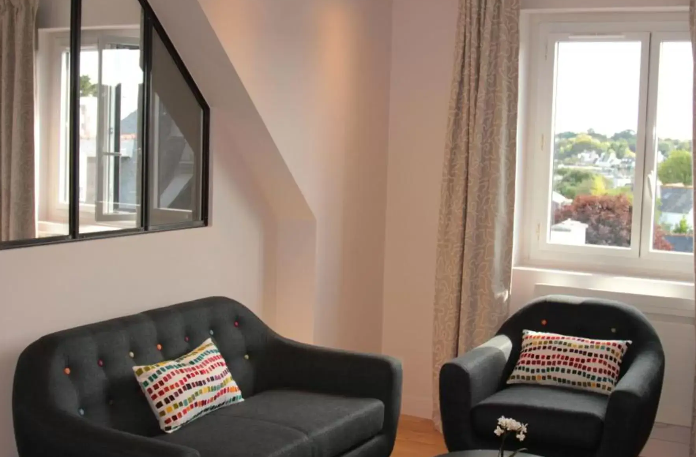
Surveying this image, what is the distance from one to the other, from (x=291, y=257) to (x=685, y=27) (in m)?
2.43

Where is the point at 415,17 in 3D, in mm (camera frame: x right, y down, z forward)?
(394, -1228, 5366)

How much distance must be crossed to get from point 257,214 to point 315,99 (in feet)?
2.17

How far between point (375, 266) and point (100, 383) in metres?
2.26

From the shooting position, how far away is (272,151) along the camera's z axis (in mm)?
4547

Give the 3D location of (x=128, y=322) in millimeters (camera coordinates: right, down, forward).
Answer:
(-876, 376, 3789)

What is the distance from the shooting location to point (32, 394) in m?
3.27

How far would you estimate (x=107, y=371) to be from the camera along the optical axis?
11.8 ft

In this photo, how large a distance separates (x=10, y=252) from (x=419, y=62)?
108 inches

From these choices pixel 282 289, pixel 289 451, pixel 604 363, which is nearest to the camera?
pixel 289 451

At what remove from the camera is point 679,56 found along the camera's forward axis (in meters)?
4.91

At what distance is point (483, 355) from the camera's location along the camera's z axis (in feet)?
13.9

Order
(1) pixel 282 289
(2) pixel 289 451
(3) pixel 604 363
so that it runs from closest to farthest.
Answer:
(2) pixel 289 451
(3) pixel 604 363
(1) pixel 282 289

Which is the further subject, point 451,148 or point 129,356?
point 451,148

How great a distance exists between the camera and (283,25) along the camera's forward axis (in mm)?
4511

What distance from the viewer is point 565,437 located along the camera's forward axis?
3811 mm

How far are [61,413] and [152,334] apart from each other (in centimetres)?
68

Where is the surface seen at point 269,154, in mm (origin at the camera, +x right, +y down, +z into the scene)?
(-382, -365, 4579)

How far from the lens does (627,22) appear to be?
16.4ft

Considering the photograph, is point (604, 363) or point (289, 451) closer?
point (289, 451)

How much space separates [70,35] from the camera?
148 inches

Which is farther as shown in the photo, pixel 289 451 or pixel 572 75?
pixel 572 75

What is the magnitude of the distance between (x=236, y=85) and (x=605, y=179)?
7.13ft
